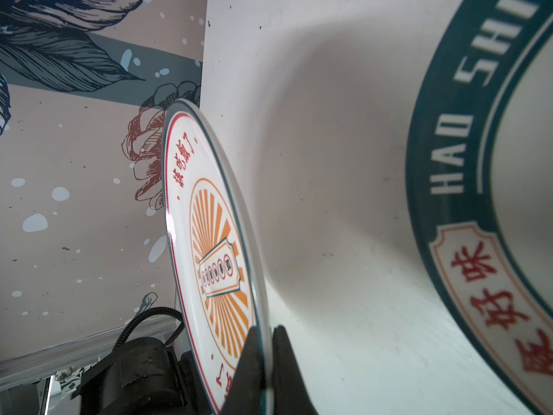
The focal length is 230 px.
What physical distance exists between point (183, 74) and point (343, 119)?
0.37 m

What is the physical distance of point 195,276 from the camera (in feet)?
0.63

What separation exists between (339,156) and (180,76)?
37.4cm

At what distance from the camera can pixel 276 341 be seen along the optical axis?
0.08m

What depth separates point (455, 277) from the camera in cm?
9.6

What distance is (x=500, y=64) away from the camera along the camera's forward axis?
0.278 feet

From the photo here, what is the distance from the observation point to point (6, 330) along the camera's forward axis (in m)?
0.41

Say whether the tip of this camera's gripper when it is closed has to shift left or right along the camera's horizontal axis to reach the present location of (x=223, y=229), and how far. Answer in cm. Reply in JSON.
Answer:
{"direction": "left", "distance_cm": 2.7}

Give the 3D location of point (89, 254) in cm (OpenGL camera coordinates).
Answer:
(-36.1, -8.5, -43.5)

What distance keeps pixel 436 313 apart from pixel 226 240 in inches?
4.40

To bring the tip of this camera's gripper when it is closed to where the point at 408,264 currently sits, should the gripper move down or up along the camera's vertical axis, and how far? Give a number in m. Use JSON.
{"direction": "up", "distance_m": 0.022}

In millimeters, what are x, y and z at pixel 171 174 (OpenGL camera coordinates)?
(-85, 25, -184)

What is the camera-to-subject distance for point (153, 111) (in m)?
0.40

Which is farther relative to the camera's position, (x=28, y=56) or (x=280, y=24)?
(x=28, y=56)

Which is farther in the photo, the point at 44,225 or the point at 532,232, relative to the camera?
the point at 44,225

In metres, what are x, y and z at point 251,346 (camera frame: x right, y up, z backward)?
(-0.009, -0.044, -0.081)

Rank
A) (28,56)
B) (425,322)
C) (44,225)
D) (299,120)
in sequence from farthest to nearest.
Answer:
(44,225), (28,56), (299,120), (425,322)

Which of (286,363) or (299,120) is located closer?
(286,363)

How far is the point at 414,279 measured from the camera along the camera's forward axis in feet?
0.40

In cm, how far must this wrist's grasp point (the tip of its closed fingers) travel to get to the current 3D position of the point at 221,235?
6.4

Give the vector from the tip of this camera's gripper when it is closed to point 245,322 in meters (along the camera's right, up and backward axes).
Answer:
(-0.012, -0.010, -0.032)

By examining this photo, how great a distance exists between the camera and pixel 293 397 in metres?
0.06

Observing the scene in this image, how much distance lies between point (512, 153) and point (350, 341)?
4.90 inches

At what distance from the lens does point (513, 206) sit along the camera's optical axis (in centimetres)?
8.7

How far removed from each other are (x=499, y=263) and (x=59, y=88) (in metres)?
0.50

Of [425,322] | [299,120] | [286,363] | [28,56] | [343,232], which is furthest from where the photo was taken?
[28,56]

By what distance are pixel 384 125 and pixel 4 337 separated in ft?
2.22
